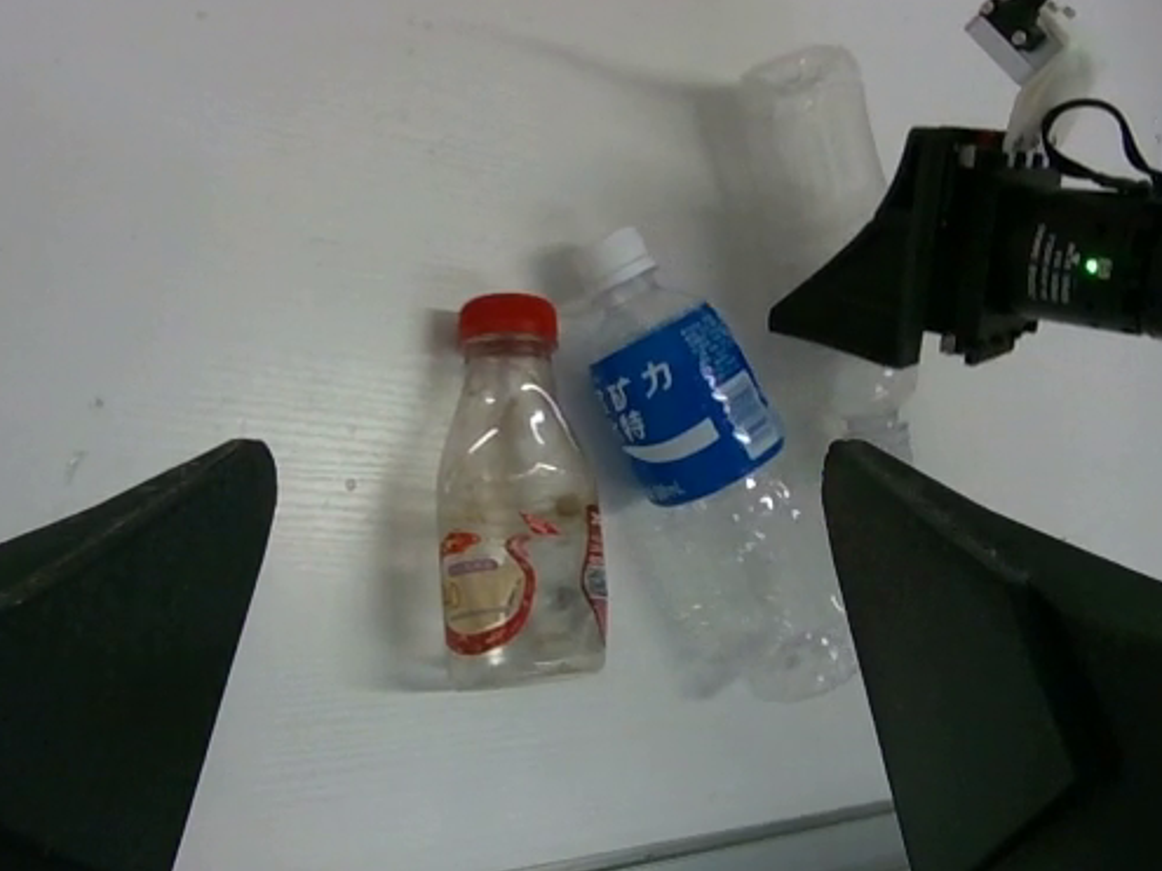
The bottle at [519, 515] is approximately 6.0 cm in width.
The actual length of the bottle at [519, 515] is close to 14.2 cm.
